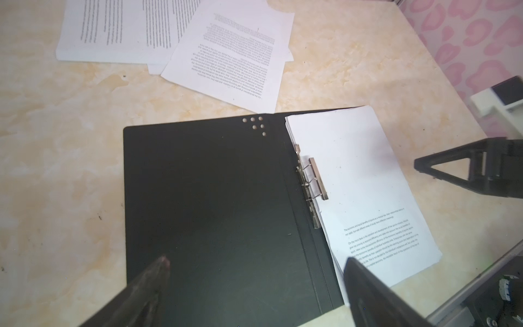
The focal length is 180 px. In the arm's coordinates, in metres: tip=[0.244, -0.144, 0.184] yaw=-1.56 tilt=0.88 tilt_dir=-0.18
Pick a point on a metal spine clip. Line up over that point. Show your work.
Metal spine clip: pixel (300, 169)
Where the gripper would land: (225, 253)
Error right in the image ≈ 0.121 m
Error up in the image ≈ 0.123 m
Image right, in the arm's axes = (cos(yaw), sin(yaw)) = (cos(-1.56), sin(-1.56)) = (0.011, -1.000)
Image up, in the arm's axes = (-sin(yaw), cos(yaw)) = (1.000, 0.011)
Move = error right * image right + error up * image up = 0.121 * (0.011, -1.000) + 0.123 * (1.000, 0.011) = (0.124, -0.120) m
Goal = tip + move = (0.244, -0.144) + (0.124, -0.120) = (0.368, -0.264) m
Length of the move = sqrt(0.124^2 + (-0.120)^2) = 0.173 m
Already lined up (within 0.02 m)? 0.173 >= 0.02, so no
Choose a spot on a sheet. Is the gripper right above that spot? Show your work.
Sheet: pixel (374, 226)
Where the gripper would land: (225, 253)
Error right in the image ≈ 0.257 m
Error up in the image ≈ 0.037 m
Image right, in the arm's axes = (cos(yaw), sin(yaw)) = (cos(-1.56), sin(-1.56)) = (0.011, -1.000)
Image up, in the arm's axes = (-sin(yaw), cos(yaw)) = (1.000, 0.011)
Move = error right * image right + error up * image up = 0.257 * (0.011, -1.000) + 0.037 * (1.000, 0.011) = (0.040, -0.257) m
Goal = tip + move = (0.244, -0.144) + (0.040, -0.257) = (0.284, -0.401) m
Length of the move = sqrt(0.040^2 + (-0.257)^2) = 0.260 m
Lined up (within 0.02 m)? 0.260 >= 0.02, so no
